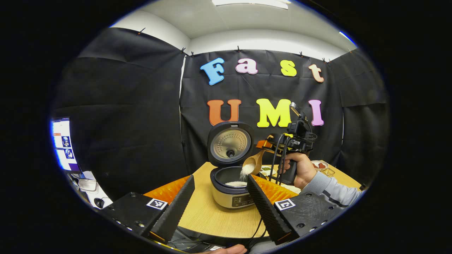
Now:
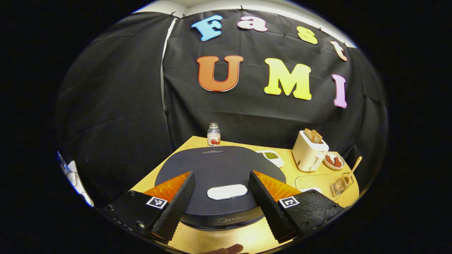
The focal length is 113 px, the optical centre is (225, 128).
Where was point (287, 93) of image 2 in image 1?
[274, 124]
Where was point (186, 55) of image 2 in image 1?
[198, 97]
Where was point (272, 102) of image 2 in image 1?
[263, 132]
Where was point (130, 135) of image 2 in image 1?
[154, 158]
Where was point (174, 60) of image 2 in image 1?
[189, 101]
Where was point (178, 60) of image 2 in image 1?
[192, 102]
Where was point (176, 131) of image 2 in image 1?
[191, 158]
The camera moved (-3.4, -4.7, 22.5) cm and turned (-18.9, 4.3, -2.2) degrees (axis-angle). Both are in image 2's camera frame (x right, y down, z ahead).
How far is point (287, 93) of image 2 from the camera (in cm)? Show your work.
In image 1: (274, 124)
Lens distortion: too large to triangulate
Depth by eye ≈ 59.0 cm
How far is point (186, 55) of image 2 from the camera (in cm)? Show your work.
In image 1: (198, 97)
Lens distortion: too large to triangulate
Depth by eye ≈ 60.6 cm
